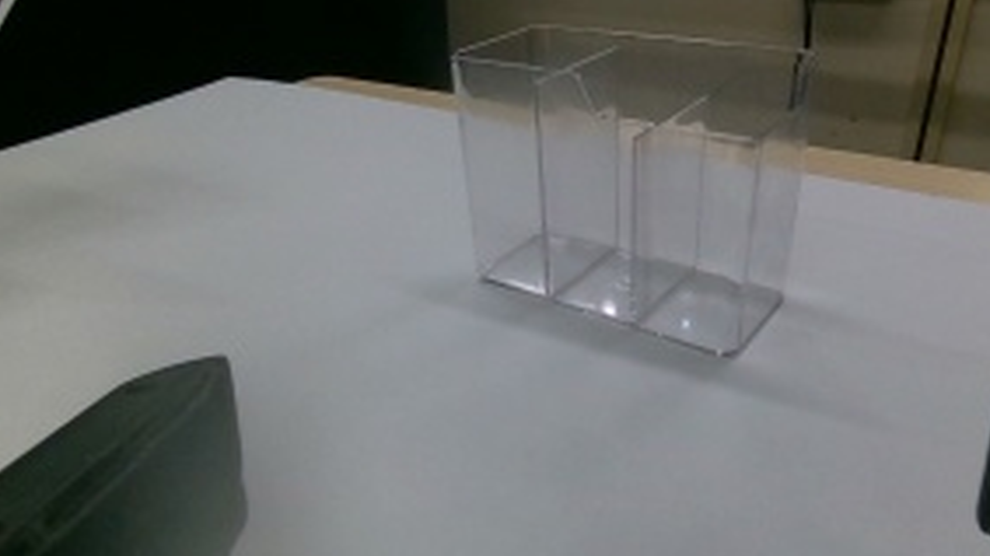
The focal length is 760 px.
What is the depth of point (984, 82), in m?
1.31
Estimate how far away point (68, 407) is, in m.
0.28
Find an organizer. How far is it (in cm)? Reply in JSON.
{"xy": [631, 131], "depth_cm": 26.3}
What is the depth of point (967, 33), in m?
1.29
